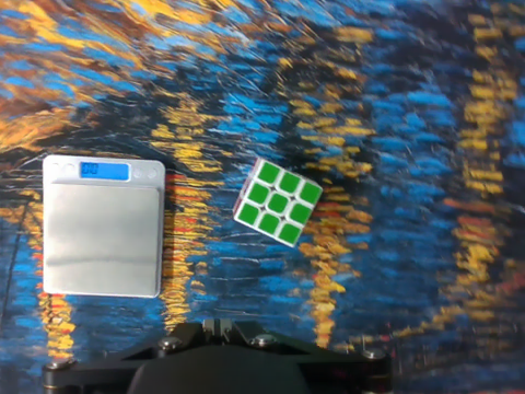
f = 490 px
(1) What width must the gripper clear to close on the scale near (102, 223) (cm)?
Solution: Around 10.6 centimetres across.
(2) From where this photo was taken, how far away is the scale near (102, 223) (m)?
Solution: Looks like 0.440 metres.
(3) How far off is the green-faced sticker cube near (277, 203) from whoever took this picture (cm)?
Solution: About 40.0 centimetres.
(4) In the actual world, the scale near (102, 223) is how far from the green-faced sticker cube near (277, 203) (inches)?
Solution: It comes to 6.2 inches.
